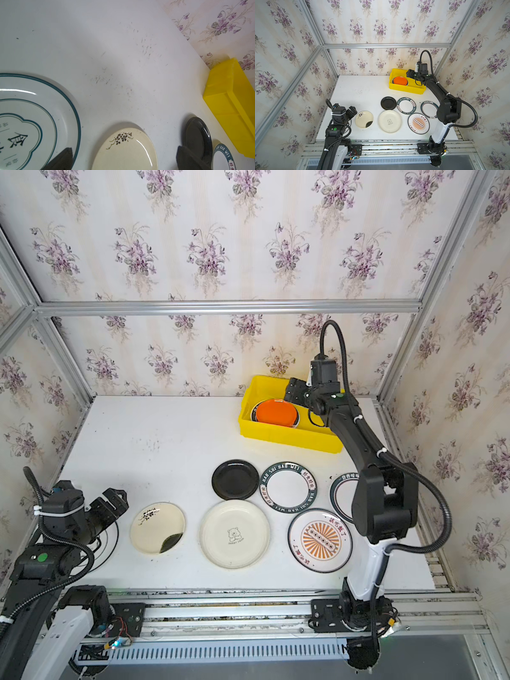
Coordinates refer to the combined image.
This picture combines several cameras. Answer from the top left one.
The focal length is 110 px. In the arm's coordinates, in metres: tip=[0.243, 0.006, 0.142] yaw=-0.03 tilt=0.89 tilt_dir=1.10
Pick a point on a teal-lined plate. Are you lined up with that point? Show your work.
Teal-lined plate: at (15, 123)
Spot straight below the gripper: (91, 141)
Gap right in the image ≈ -0.111 m
Gap up in the image ≈ 0.028 m
Image right, in the arm's axes = (cos(yaw), sin(yaw)) = (cos(-0.03), sin(-0.03)) = (1.000, -0.030)
Image up, in the arm's axes = (-sin(yaw), cos(yaw)) = (0.030, 1.000)
Move = gap right × image right + gap up × image up = -0.111 × (1.000, -0.030) + 0.028 × (0.030, 1.000) = (-0.110, 0.031) m
Target = tip + move = (0.243, 0.006) + (-0.110, 0.031) = (0.133, 0.037) m
Distance to move = √((-0.110)² + 0.031²) = 0.114 m
Lined up (within 0.02 m)? 0.114 ≥ 0.02, so no
